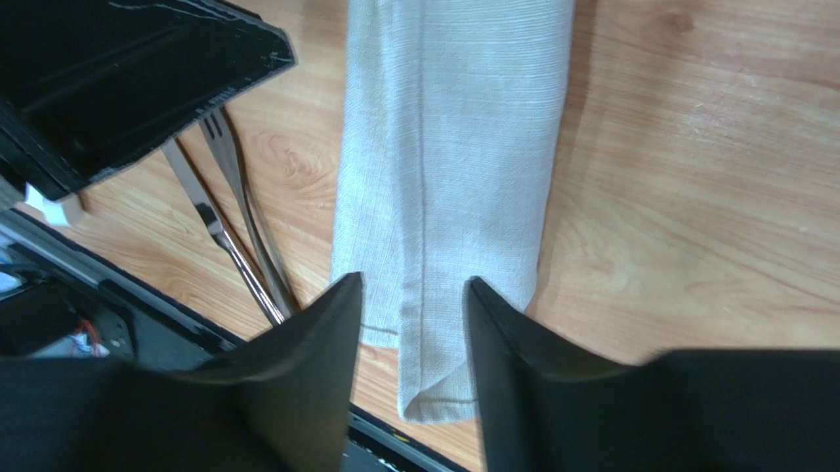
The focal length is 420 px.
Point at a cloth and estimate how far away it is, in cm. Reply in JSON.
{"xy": [459, 63], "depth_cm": 15.3}
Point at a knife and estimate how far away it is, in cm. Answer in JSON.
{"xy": [223, 235], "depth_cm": 27.8}
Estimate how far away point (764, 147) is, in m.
0.134
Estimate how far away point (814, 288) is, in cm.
14.3
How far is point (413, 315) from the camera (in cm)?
19.6
